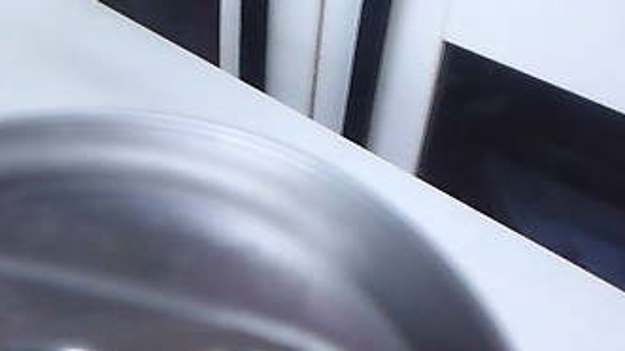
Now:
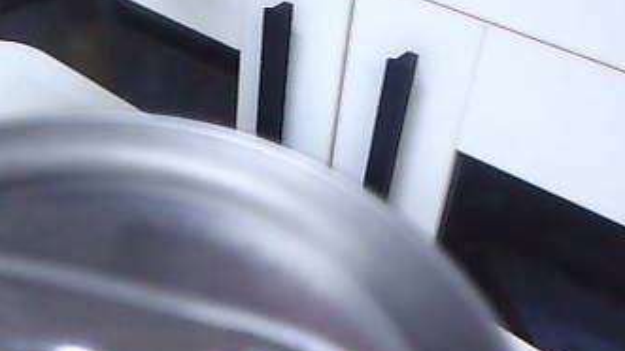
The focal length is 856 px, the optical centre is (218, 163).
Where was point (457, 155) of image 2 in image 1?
[445, 47]
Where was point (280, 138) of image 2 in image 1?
[265, 42]
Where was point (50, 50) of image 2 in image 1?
out of view
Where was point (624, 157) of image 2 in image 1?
[614, 39]
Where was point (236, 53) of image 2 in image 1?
out of view
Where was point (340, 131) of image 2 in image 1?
[326, 27]
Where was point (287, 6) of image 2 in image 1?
out of view
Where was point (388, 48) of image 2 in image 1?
out of view
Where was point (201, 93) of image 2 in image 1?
out of view
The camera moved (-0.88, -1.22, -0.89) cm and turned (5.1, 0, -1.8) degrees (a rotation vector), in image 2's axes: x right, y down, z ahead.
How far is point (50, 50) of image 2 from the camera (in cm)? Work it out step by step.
In image 1: out of view, so can't triangulate
Depth by eye ≈ 64.6 cm
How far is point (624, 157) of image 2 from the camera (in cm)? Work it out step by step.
In image 1: (614, 39)
Lens distortion: small
With the camera's turn undone = (614, 39) rotated by (-5.1, 0, 1.8) degrees = (613, 128)
Parallax in y = 128 − 157 = -29 px
Pixels from centre = 128 − 163 = -35 px
Depth = (focal length × move down − pixels from centre × move ahead) ÷ parallax = (856 × (-1.22) − (-35) × (-0.89)) ÷ (-29) = (-1044.32 − 31.15) ÷ (-29) = -1075.47 ÷ (-29) = 37.1 cm
